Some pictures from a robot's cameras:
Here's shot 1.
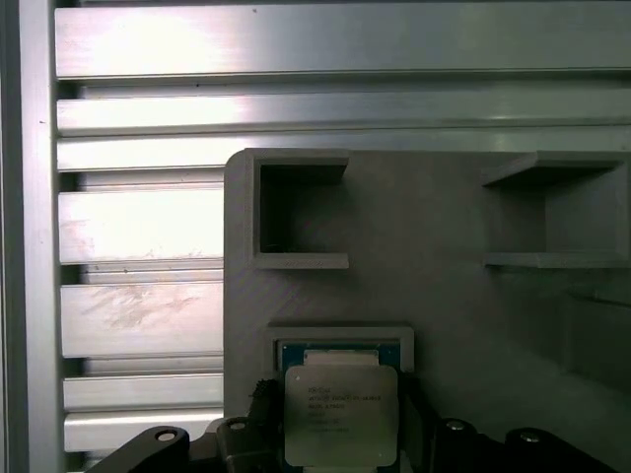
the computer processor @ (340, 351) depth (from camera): 150 millimetres
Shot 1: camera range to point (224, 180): 164 millimetres
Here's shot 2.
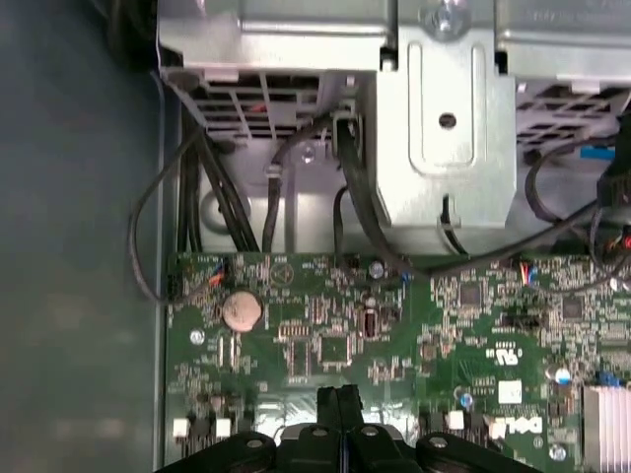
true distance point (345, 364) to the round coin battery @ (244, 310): 61 millimetres
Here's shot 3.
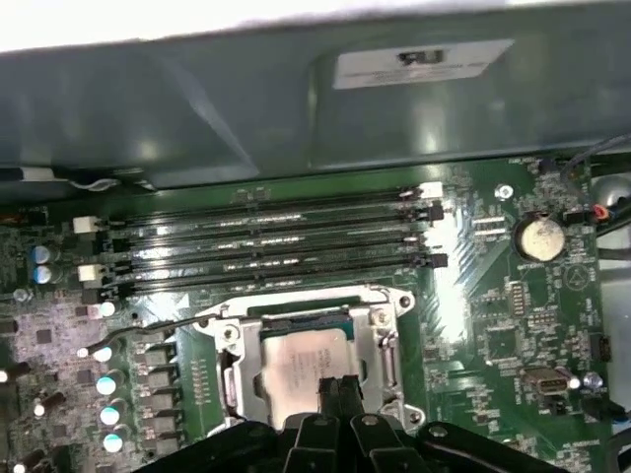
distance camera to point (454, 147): 157 millimetres
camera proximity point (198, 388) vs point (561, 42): Point (561, 42)
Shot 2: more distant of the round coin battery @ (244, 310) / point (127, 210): The round coin battery @ (244, 310)
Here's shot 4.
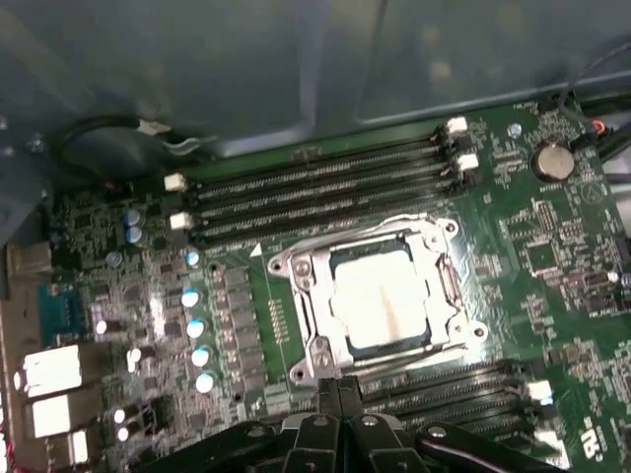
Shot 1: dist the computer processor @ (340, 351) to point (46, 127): 156 millimetres
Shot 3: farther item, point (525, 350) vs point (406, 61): Point (525, 350)
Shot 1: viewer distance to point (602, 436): 164 millimetres
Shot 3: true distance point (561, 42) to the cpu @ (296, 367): 150 millimetres
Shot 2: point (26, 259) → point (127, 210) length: 64 millimetres
